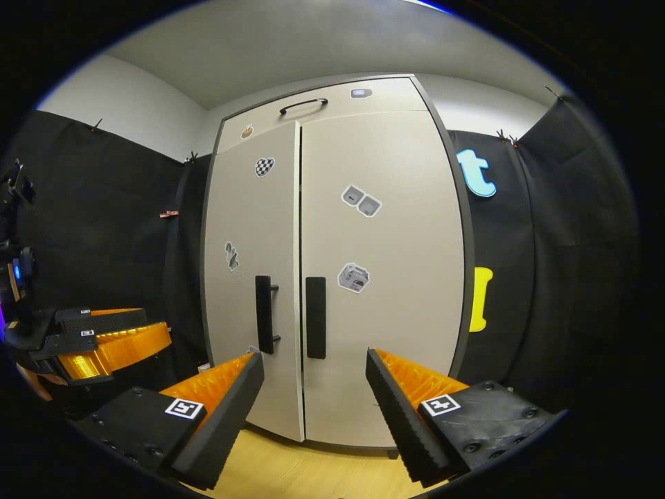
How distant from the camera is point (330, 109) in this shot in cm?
40.8

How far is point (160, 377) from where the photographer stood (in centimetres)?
66.1

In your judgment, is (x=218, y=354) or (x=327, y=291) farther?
(x=218, y=354)

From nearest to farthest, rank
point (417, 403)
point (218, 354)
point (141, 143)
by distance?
point (417, 403)
point (218, 354)
point (141, 143)

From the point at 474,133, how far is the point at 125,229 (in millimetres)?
1949

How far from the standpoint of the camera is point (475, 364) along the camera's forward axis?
29.07 inches

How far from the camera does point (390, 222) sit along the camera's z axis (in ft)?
1.05

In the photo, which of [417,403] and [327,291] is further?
[327,291]

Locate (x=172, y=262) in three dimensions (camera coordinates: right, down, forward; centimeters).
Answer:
(-87.4, 7.5, 97.5)

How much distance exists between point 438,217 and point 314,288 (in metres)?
0.23

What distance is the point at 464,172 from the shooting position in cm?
84.9

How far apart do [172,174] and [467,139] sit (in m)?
1.75

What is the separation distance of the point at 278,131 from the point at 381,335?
0.48 meters

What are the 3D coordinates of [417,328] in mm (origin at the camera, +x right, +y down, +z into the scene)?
(131, 133, 298)

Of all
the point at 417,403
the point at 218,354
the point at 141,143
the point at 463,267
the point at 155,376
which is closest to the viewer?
the point at 417,403

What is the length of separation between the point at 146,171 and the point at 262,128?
0.98m

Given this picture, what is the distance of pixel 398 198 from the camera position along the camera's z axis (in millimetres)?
320

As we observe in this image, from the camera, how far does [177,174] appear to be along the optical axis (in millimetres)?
1088

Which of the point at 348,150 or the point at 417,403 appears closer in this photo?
the point at 417,403

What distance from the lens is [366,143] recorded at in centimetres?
33.8

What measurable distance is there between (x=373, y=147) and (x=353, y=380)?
0.45 meters

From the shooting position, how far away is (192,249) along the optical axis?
973 mm

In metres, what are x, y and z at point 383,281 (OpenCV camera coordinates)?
(0.075, 0.052, 0.314)
